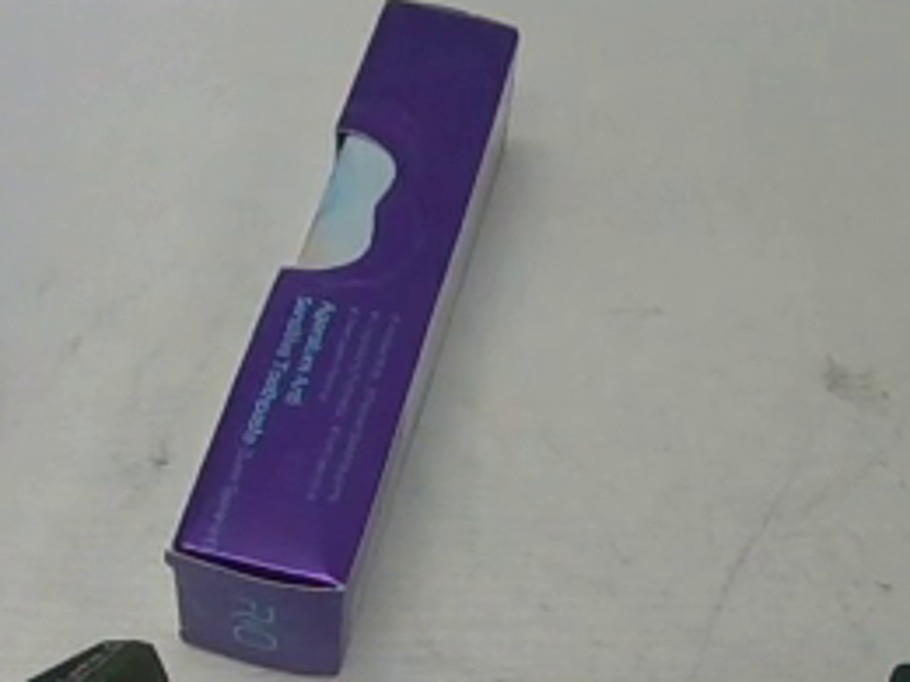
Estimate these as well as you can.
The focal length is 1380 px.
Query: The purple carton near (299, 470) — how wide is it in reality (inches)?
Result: 1.7 in.
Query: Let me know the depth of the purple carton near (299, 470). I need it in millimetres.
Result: 306 mm.
